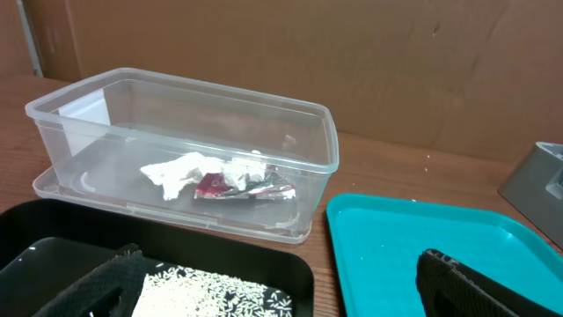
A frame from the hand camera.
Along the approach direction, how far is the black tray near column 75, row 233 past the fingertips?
13.8 centimetres
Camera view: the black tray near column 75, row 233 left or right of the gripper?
left
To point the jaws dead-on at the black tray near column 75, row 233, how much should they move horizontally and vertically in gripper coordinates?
19.6 centimetres left; 10.9 centimetres down
